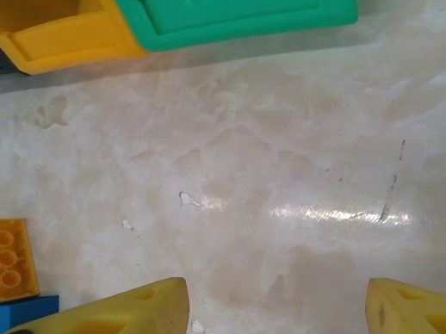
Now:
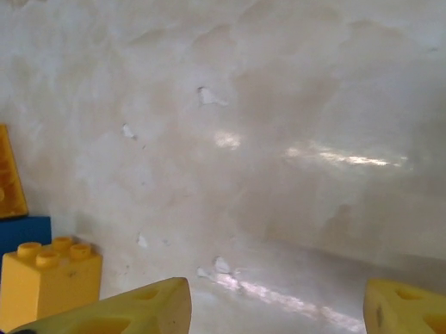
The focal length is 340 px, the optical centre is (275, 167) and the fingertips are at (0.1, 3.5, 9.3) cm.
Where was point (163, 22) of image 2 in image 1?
[154, 145]
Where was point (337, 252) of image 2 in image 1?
[277, 310]
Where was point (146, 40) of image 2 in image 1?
[141, 157]
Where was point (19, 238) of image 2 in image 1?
[29, 316]
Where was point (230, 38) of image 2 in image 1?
[200, 158]
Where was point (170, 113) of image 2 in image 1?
[159, 210]
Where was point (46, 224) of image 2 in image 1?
[55, 301]
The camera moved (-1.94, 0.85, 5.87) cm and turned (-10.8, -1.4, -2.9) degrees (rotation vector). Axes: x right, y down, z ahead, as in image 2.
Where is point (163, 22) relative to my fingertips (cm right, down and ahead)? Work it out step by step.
Same point in image 1: (154, 145)
Lens distortion: small
Without the rotation = (154, 145) rotated by (10.8, 1.4, 2.9) degrees = (163, 73)
Disparity in y = 73 - 22 = 51 px
Pixels from centre = 73 - 167 = -94 px
Depth = (focal length * move down - pixels from centre * move ahead) / disparity = (340 * 0.85 - (-94) * 5.87) / 51 = (289 - (-551.78)) / 51 = 840.78 / 51 = 16.5 cm
Right of the camera = (x - centre x) * depth / focal length = (163 - 275) * 16.5 / 340 = -5.4 cm
Down from the camera = (y - centre y) * depth / focal length = (22 - 167) * 16.5 / 340 = -7.0 cm
From the fingertips = (right, down, depth) - fingertips = (-5.4, -7.0, 16.5) - (0.1, 3.5, 9.3) = (-5.5, -10.5, 7.2) cm
Would closing now pinch that exact spot? no
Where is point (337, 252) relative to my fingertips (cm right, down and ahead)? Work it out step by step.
Same point in image 1: (277, 310)
Lens distortion: small
Without the rotation = (277, 310) rotated by (10.8, 1.4, 2.9) degrees = (280, 240)
Disparity in x = 280 - 337 = -57 px
Pixels from centre = 280 - 275 = 5 px
Depth = (focal length * move right - pixels from centre * move ahead) / disparity = (340 * (-1.94) - 5 * 5.87) / (-57) = (-659.6 - 29.35) / (-57) = -688.95 / (-57) = 12.1 cm
Right of the camera = (x - centre x) * depth / focal length = (337 - 275) * 12.1 / 340 = 2.2 cm
Down from the camera = (y - centre y) * depth / focal length = (252 - 167) * 12.1 / 340 = 3.0 cm
From the fingertips = (right, down, depth) - fingertips = (2.2, 3.0, 12.1) - (0.1, 3.5, 9.3) = (2.1, -0.5, 2.8) cm
Would closing now pinch that exact spot? no
